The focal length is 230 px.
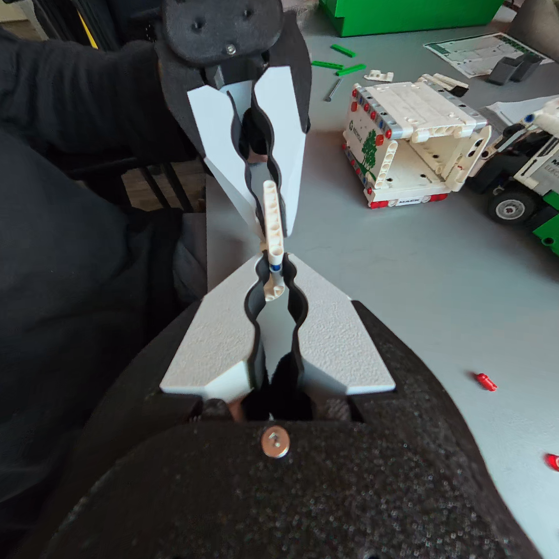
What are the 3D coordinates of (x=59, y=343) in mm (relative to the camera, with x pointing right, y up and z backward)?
(-177, -52, -189)

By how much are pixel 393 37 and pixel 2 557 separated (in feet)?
2.512

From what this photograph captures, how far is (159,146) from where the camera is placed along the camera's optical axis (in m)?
0.282

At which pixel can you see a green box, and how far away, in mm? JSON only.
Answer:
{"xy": [408, 15], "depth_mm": 384}

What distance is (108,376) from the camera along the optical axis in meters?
0.197

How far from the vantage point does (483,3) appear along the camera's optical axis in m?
0.383

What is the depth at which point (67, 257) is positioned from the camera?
22.9 cm

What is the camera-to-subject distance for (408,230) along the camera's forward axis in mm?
207

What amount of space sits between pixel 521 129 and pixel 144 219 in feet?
1.247

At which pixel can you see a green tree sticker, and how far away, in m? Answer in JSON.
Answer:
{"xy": [369, 151], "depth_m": 0.205}

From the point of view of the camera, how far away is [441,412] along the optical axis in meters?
0.058

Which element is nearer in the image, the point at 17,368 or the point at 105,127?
the point at 17,368

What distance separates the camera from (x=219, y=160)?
14.5 cm

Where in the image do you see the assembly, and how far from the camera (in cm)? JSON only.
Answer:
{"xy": [273, 220], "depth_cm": 12.9}

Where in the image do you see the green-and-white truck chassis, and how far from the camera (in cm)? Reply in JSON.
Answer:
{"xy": [529, 187], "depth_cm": 17.7}

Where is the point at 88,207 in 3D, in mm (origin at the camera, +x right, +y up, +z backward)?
(-215, 81, -264)

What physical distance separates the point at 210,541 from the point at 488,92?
490 millimetres

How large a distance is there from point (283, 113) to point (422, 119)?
0.364 feet

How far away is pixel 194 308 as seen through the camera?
9.1cm

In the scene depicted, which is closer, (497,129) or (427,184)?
(427,184)

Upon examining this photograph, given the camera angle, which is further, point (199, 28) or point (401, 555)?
point (199, 28)

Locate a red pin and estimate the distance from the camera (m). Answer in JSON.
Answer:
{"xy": [487, 382], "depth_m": 0.144}

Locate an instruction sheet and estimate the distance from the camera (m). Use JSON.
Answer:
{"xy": [484, 51], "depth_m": 0.363}
